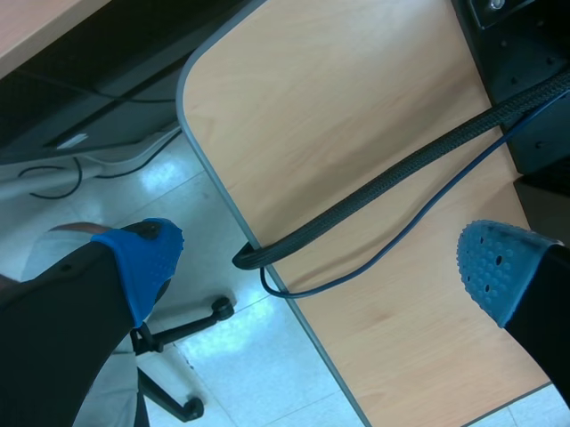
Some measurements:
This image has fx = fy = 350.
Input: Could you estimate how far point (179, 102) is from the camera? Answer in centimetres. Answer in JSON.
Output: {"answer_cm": 30.1}
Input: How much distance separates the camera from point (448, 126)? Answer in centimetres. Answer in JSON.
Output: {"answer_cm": 30.2}
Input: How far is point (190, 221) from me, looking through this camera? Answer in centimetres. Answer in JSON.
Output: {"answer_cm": 114.0}
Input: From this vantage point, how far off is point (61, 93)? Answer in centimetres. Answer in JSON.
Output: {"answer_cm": 46.8}
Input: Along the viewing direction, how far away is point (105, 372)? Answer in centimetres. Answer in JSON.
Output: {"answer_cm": 61.9}
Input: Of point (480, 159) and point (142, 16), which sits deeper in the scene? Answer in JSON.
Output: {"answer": "point (142, 16)"}
